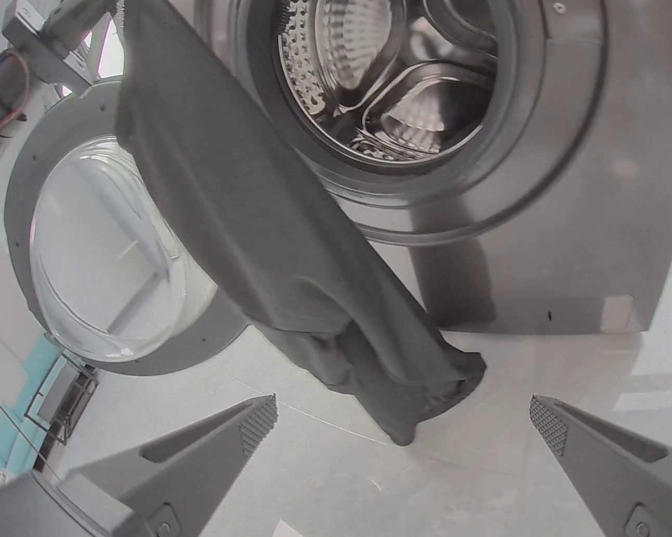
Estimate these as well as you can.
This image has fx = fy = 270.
Would you say pixel 499,311 sits under 600 millimeters away from the camera? Write 1 for yes and 0 for no.
=> 1
depth from camera for pixel 577,352
Use mm.
=> 301 millimeters.
Does pixel 408,257 lie beyond 660 millimeters of the camera? Write 1 for yes and 0 for no.
=> 0
